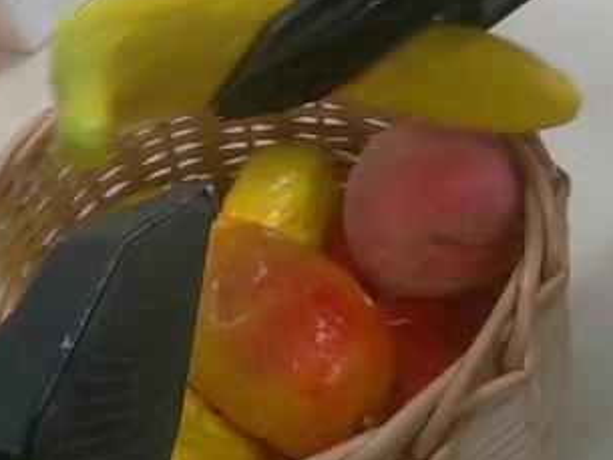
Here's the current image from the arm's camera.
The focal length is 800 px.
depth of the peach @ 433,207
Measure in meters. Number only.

0.231

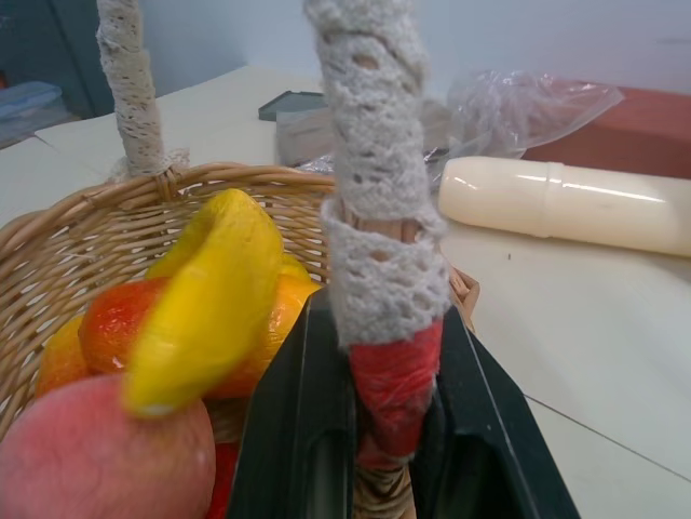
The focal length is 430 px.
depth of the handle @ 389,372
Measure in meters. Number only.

0.059

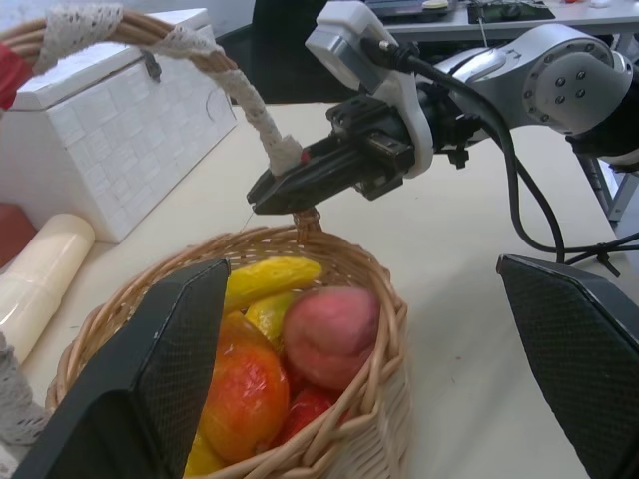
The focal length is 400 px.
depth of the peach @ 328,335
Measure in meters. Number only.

0.218

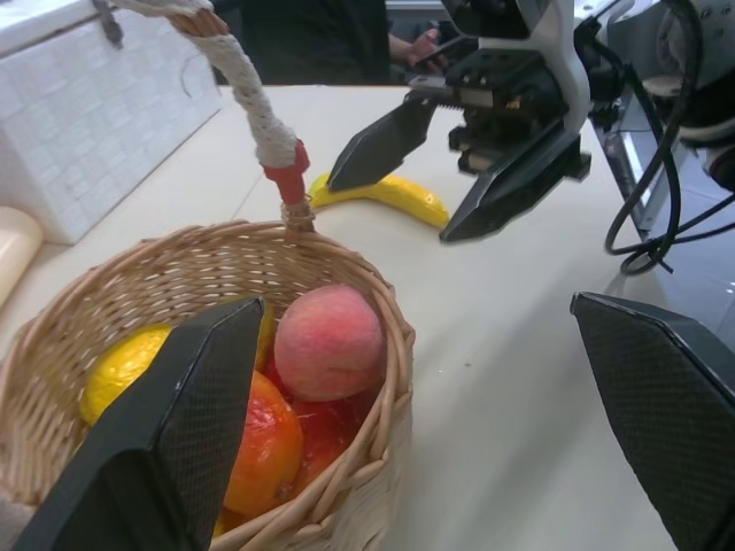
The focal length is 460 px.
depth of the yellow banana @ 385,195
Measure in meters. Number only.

0.453

